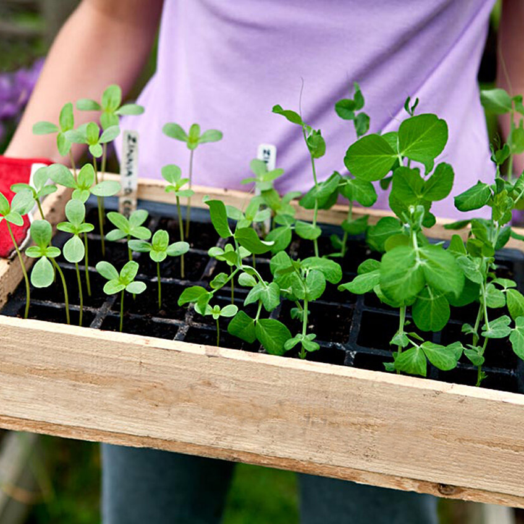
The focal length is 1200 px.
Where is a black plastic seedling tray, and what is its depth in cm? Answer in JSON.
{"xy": [330, 313], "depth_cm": 88.0}
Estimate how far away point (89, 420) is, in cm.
82.0
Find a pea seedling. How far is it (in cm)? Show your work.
Location: (318, 189)
Opposite edges: (297, 114), (318, 254)
Span in pixels = sqrt((318 - 297)^2 + (254 - 114)^2) = 142 px
Physical span: about 10.5 cm
Distance = focal length * physical span / span in pixels = 1200 * 10.5 / 142 = 88.7 cm
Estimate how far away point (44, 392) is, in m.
0.815
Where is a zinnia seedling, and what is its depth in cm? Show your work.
Location: (76, 240)
Opposite edges: (73, 199), (80, 324)
Span in pixels = sqrt((80 - 73)^2 + (324 - 199)^2) = 125 px
Physical span: about 8.8 cm
Distance = focal length * physical span / span in pixels = 1200 * 8.8 / 125 = 84.5 cm
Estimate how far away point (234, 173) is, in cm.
99.2
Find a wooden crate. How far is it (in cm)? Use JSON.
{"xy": [265, 398], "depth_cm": 79.4}
